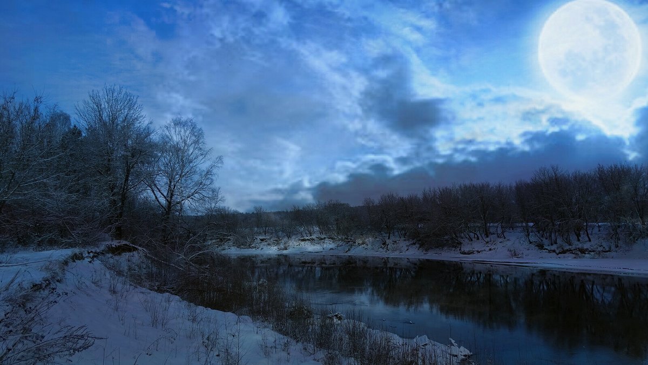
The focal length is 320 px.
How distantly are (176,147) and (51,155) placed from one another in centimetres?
1009

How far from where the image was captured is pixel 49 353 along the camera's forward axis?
187 inches

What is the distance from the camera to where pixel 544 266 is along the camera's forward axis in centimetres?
3919

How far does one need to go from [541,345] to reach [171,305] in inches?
606

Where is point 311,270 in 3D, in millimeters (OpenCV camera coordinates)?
(-1764, 12275, 44219)

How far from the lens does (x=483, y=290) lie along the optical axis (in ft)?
86.5

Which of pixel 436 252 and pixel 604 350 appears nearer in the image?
pixel 604 350

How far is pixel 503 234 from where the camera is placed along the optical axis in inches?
2141

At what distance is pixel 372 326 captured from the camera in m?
15.8

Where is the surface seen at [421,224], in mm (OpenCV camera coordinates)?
(20724, 8898, 67625)

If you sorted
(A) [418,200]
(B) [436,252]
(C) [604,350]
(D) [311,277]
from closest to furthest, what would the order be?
(C) [604,350]
(D) [311,277]
(B) [436,252]
(A) [418,200]

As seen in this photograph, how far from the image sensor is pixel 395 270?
4150cm

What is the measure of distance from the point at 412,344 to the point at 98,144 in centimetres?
2357

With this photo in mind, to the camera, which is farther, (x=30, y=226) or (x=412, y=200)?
(x=412, y=200)

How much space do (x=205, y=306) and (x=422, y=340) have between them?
9841 mm

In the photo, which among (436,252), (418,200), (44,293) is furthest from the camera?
(418,200)

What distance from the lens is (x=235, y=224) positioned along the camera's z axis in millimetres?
33219

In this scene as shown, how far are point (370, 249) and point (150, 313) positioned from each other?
66.9 meters

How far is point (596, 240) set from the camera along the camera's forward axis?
4238cm

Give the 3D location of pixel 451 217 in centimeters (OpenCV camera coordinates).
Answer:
(2348, 653, 5872)

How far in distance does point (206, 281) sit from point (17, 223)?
906 centimetres

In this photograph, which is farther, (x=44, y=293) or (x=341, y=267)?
(x=341, y=267)

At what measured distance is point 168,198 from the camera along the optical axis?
26.9 meters
